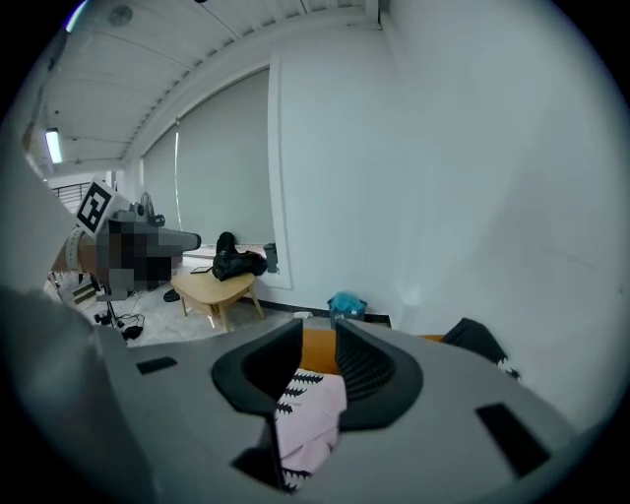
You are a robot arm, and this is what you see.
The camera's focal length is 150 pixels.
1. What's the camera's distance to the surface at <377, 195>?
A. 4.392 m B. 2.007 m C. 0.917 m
C
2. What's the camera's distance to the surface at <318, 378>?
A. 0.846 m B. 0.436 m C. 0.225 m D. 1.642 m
B
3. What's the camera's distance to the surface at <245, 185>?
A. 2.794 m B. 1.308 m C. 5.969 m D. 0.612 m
B
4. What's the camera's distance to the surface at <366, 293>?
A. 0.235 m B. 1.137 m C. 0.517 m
B
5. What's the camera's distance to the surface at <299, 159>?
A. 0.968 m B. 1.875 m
A
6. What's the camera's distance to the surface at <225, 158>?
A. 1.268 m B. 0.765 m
A
